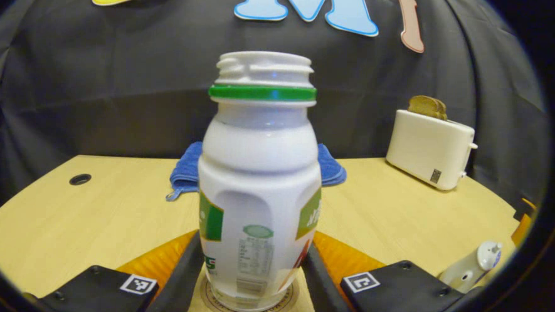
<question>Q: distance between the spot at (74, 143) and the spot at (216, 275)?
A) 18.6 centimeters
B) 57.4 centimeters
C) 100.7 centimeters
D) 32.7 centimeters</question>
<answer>B</answer>
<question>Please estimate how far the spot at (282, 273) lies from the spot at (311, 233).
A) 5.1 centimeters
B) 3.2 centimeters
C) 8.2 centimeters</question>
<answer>B</answer>
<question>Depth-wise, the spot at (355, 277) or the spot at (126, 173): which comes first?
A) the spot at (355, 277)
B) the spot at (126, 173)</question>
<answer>A</answer>
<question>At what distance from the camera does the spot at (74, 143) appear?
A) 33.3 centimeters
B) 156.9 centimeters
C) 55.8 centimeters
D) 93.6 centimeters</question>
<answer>A</answer>
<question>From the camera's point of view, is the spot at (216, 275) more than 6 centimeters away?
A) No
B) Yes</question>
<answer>B</answer>
